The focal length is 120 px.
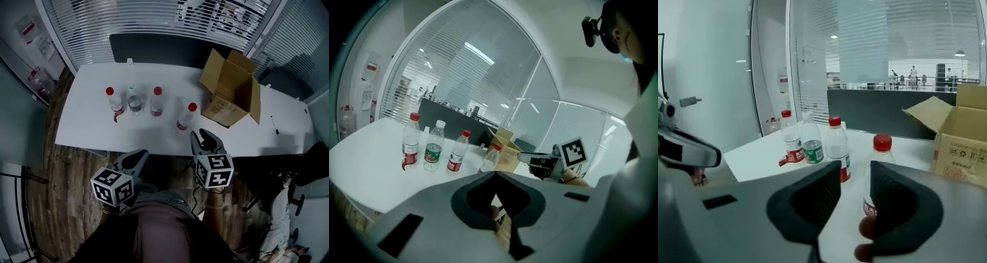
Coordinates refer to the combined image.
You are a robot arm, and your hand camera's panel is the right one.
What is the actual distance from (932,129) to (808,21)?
0.99 m

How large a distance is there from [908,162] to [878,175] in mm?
426

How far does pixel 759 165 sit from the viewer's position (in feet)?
1.78

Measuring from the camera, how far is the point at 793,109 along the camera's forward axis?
41.67 inches

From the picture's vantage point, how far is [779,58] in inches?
77.18

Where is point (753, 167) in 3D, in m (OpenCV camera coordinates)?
(-0.296, 0.159, 0.534)

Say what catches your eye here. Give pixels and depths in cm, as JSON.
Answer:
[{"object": "bottle", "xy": [882, 147], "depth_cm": 19.0}]

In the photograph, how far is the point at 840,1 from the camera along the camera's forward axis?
1.616 feet

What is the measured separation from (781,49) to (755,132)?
4.877 feet

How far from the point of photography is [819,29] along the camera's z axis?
2.177ft

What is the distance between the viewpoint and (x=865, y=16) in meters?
0.46

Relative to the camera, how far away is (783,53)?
1985mm

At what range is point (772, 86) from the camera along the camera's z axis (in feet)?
6.59

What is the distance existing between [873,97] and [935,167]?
449mm

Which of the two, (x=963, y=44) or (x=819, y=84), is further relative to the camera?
(x=819, y=84)

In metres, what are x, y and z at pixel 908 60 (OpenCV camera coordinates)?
(0.416, -0.338, 0.438)

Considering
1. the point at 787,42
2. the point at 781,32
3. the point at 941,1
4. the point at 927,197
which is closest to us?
the point at 927,197

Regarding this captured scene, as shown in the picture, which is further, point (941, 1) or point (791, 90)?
point (791, 90)
